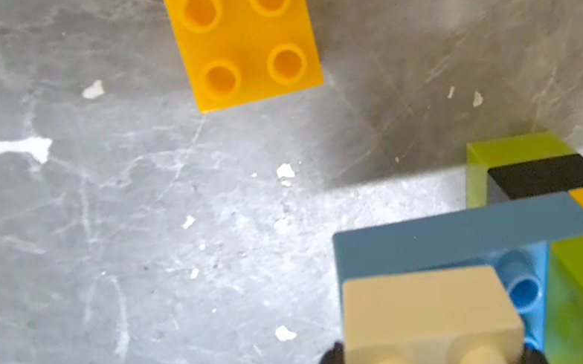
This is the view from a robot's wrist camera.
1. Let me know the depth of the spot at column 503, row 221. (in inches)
Estimated at 4.6 inches.
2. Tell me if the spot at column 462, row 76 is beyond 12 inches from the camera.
Nope
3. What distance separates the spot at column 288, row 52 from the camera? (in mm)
Roughly 125 millimetres from the viewpoint.
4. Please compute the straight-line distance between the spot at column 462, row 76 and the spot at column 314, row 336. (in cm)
They're about 9.9 centimetres apart.
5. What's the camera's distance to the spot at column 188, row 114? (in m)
Close to 0.153 metres.
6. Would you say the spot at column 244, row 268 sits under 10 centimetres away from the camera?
Nope
